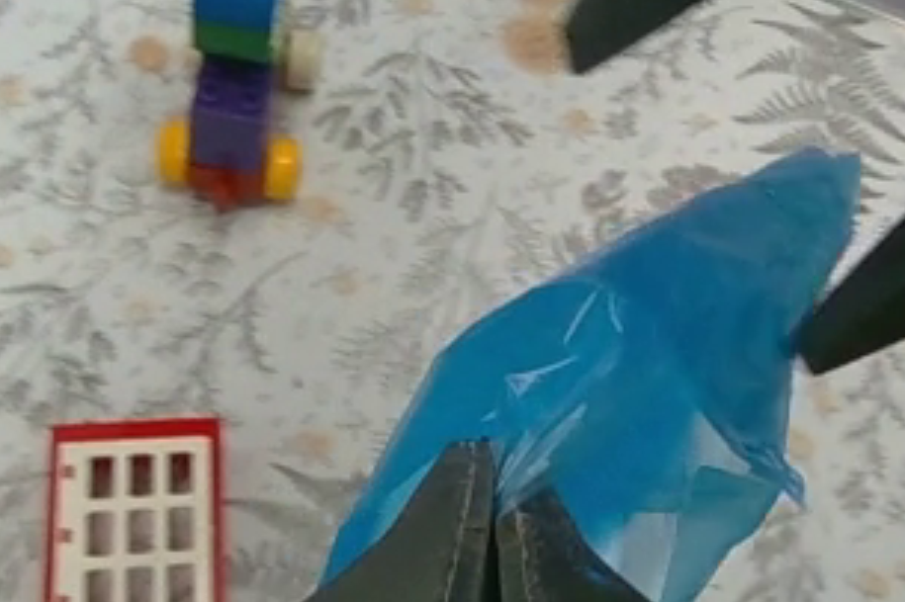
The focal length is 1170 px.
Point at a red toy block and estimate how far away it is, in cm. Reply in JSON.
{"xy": [135, 487], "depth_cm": 43.5}
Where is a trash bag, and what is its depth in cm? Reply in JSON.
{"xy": [630, 384], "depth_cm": 15.8}
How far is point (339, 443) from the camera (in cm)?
49.0
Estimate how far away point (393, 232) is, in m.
0.54
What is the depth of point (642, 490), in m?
0.16
